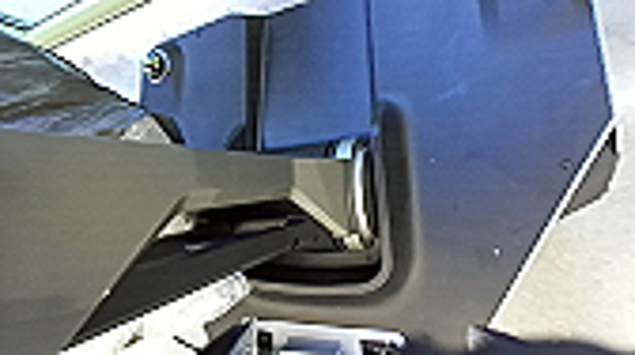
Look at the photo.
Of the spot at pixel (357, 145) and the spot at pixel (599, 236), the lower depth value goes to the spot at pixel (357, 145).
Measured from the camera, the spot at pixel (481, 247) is 34.0 centimeters away.
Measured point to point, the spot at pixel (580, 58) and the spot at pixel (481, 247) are 20.6 centimeters apart.
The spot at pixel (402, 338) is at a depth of 35.6 centimeters.
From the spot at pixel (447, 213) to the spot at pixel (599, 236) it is 37.6 centimeters.
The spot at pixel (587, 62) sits 32.7 centimeters from the camera.
